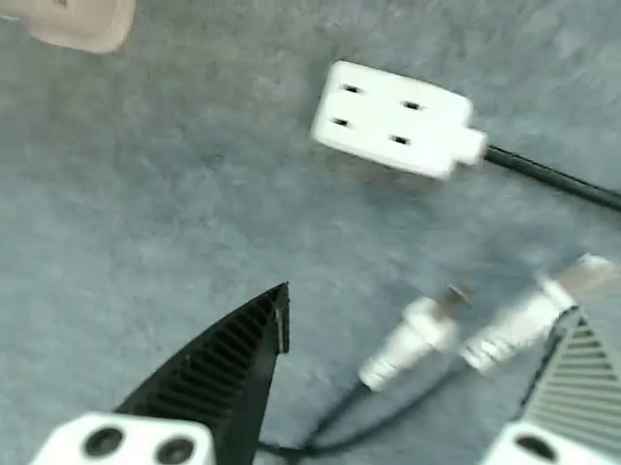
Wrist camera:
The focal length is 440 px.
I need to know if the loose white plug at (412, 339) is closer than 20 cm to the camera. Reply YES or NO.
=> YES.
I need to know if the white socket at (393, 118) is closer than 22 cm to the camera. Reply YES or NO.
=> YES.
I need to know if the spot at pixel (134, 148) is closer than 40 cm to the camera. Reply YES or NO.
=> YES.
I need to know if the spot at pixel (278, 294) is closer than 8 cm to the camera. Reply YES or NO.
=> NO.
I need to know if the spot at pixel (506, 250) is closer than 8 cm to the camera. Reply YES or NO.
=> NO.
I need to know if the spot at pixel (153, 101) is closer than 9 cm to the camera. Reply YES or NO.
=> NO.
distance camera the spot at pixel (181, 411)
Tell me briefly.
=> Around 8.2 cm.
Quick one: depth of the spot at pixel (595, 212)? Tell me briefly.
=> Roughly 14.2 cm.
